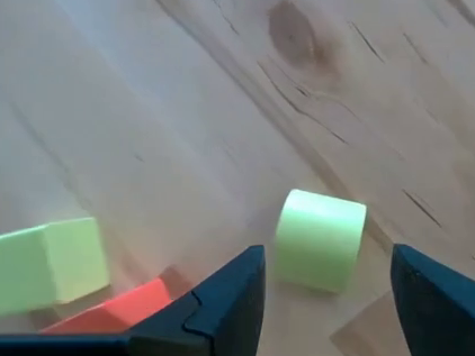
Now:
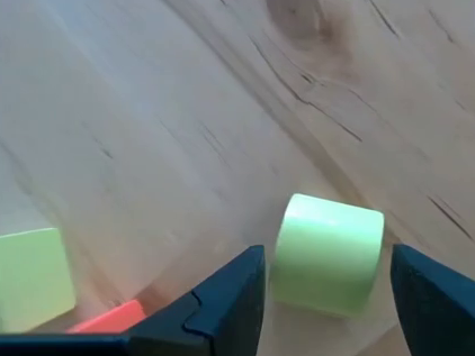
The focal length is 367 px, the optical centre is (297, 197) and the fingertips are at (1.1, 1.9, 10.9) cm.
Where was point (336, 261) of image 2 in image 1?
[325, 244]
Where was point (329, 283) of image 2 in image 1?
[319, 262]
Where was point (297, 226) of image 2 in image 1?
[294, 216]
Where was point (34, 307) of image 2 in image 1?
[74, 283]
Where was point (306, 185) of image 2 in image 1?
[302, 182]
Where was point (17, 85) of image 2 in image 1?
[57, 96]
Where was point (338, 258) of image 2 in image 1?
[326, 242]
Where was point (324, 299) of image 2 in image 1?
[316, 276]
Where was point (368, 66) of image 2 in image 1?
[355, 83]
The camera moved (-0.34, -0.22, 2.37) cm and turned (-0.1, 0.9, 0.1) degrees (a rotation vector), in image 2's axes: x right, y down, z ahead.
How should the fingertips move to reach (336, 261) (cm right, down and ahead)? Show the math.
Match in image 1: (325, 244)
Lens distortion: small
Corrected for the turn = (325, 244) rotated by (0.1, -0.9, -0.1) degrees = (319, 243)
Disparity in y = 243 - 261 = -18 px
Pixels from centre = 243 - 197 = 46 px
Depth = (focal length * move down - pixels from centre * move ahead) / disparity = (367 * (-0.22) - 46 * 2.37) / (-18) = (-80.74 - 109.02) / (-18) = -189.76 / (-18) = 10.5 cm
Right of the camera = (x - centre x) * depth / focal length = (336 - 297) * 10.5 / 367 = 1.1 cm
Down from the camera = (y - centre y) * depth / focal length = (261 - 197) * 10.5 / 367 = 1.8 cm
Offset = (right, down, depth) - fingertips = (1.1, 1.8, 10.5) - (1.1, 1.9, 10.9) = (0.0, -0.1, -0.4) cm
Between the fingers? yes
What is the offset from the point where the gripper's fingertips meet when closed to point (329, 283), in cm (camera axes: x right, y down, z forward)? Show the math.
Match in image 1: (319, 262)
Lens distortion: small
Corrected for the turn = (319, 262) rotated by (0.1, -0.9, -0.1) degrees = (313, 261)
Disparity in y = 261 - 283 = -22 px
Pixels from centre = 261 - 197 = 64 px
Depth = (focal length * move down - pixels from centre * move ahead) / disparity = (367 * (-0.22) - 64 * 2.37) / (-22) = (-80.74 - 151.68) / (-22) = -232.42 / (-22) = 10.6 cm
Right of the camera = (x - centre x) * depth / focal length = (329 - 297) * 10.6 / 367 = 0.9 cm
Down from the camera = (y - centre y) * depth / focal length = (283 - 197) * 10.6 / 367 = 2.5 cm
Offset = (right, down, depth) - fingertips = (0.9, 2.5, 10.6) - (1.1, 1.9, 10.9) = (-0.2, 0.6, -0.3) cm
Between the fingers? yes
